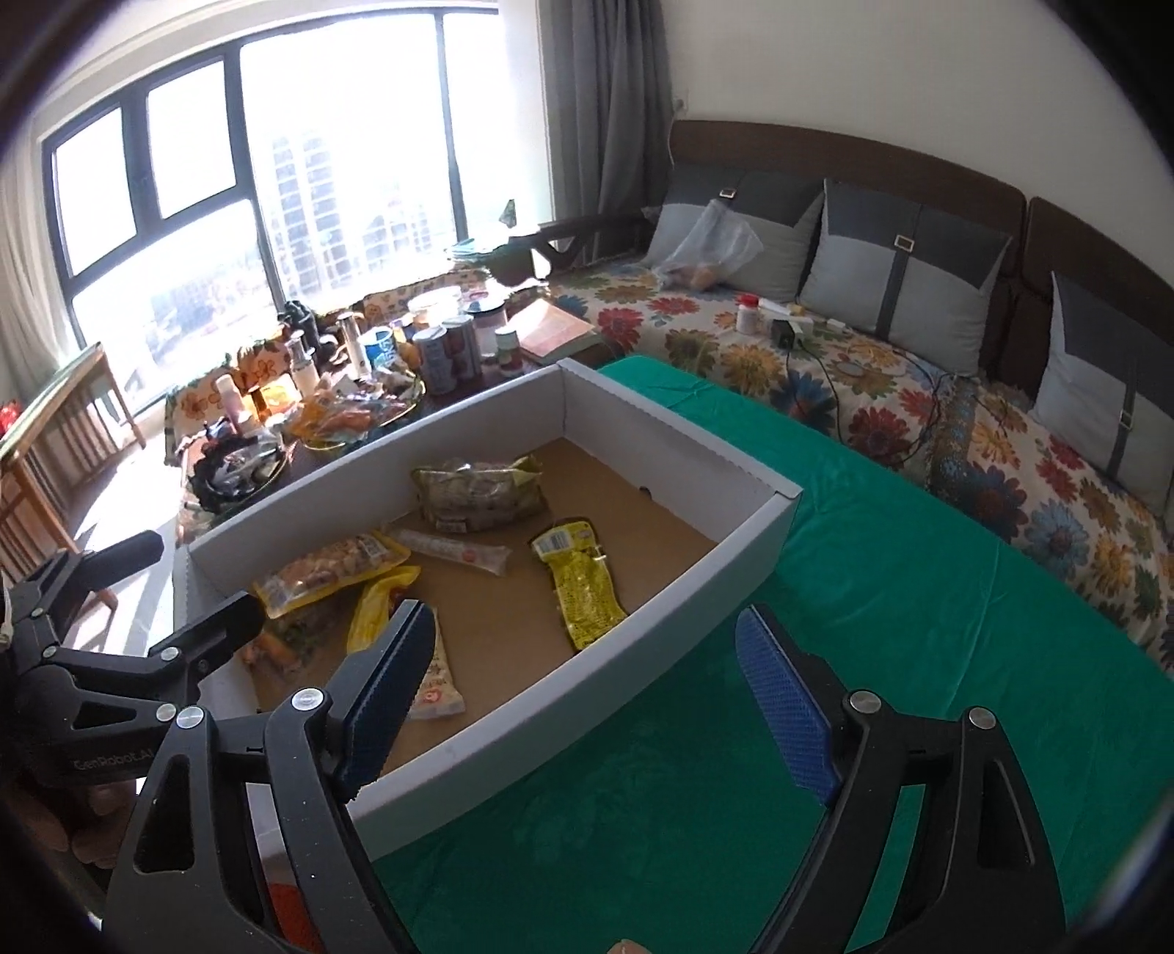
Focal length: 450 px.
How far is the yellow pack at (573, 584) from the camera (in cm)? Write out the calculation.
True size ~ 5.2 cm
Edges: (555, 593), (609, 570)
Size in pixels = sqrt((609 - 555)**2 + (593 - 570)**2) = 59 px
Depth = focal length * true size / size in pixels = 450 * 5.2 / 59 = 39.7 cm
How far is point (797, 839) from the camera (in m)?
0.216
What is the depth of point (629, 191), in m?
1.558
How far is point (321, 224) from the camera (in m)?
2.114
